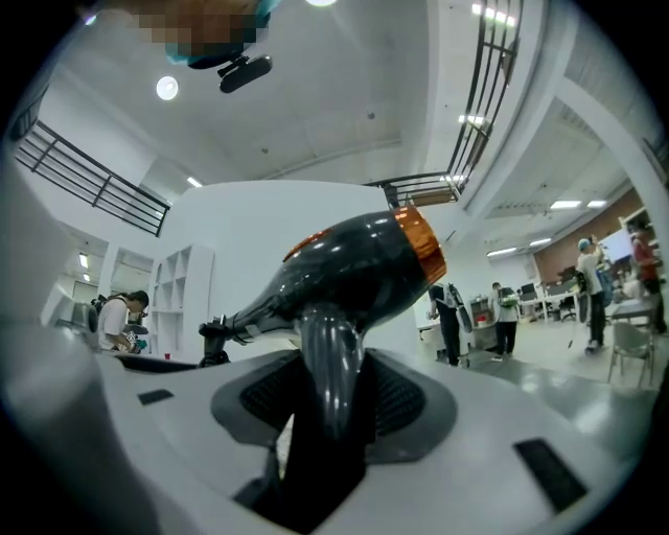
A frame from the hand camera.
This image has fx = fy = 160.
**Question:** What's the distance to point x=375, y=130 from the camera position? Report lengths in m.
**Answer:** Roughly 3.209 meters.

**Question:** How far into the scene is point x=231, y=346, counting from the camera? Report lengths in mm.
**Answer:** Roughly 1050 millimeters from the viewpoint.

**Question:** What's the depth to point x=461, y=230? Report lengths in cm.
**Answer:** Around 260.8 centimeters.

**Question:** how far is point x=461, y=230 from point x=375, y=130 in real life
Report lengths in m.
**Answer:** It's about 3.221 meters.

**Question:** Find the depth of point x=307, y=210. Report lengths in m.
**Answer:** Depth: 1.198 meters.

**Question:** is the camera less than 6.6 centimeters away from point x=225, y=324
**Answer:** No.

